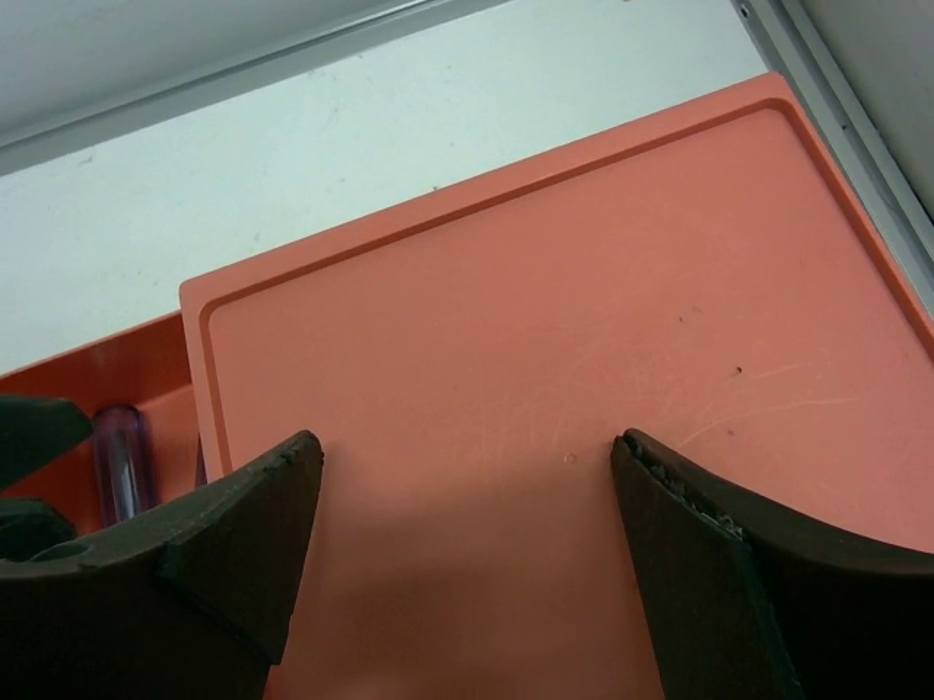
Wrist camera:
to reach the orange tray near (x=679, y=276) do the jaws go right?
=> yes
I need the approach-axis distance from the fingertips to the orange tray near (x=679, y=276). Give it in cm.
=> 4.0
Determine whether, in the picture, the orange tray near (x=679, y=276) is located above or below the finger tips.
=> above
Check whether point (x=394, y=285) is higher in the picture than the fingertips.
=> yes
